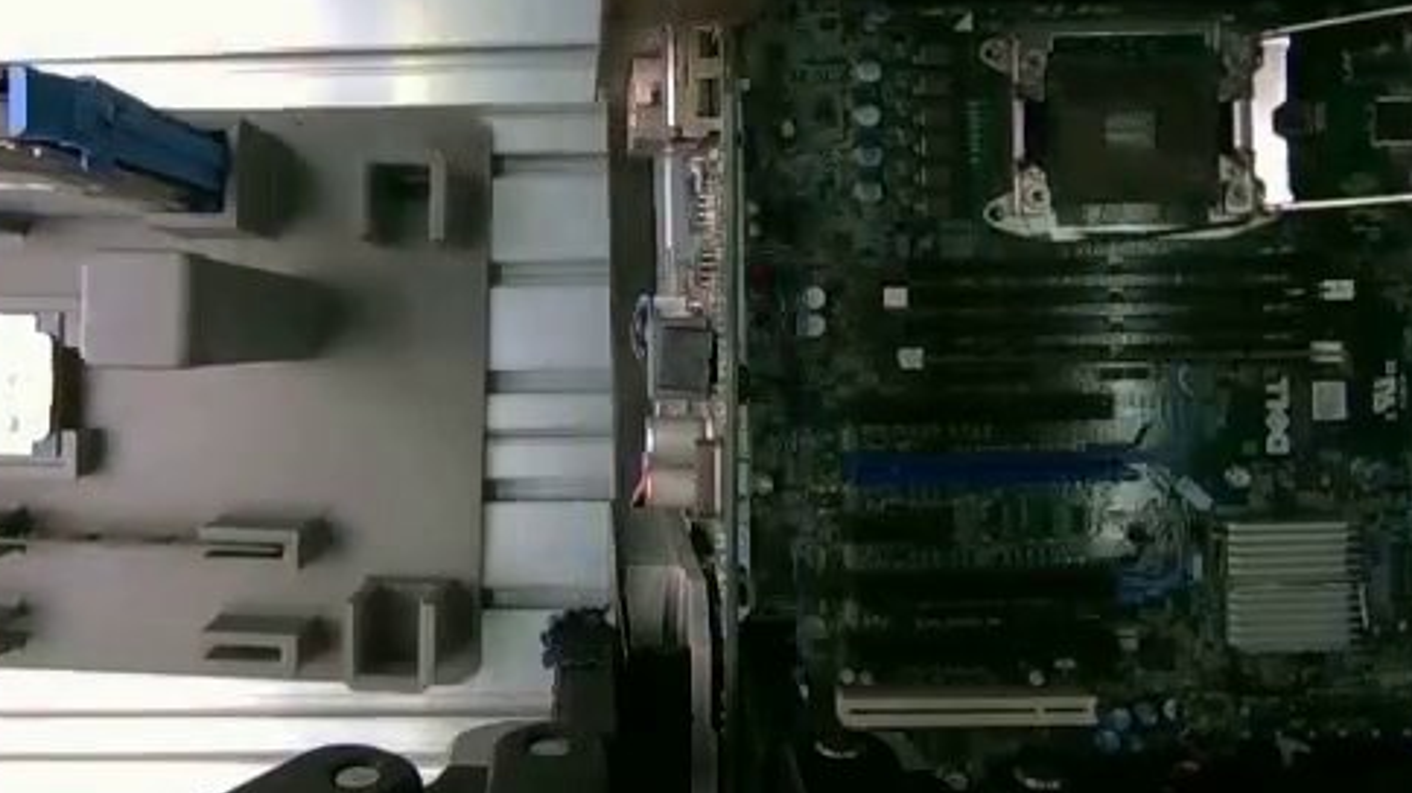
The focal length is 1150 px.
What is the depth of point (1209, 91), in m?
0.40
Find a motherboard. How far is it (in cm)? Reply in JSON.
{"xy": [1145, 371], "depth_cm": 39.7}
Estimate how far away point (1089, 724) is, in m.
0.38
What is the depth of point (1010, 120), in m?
0.40
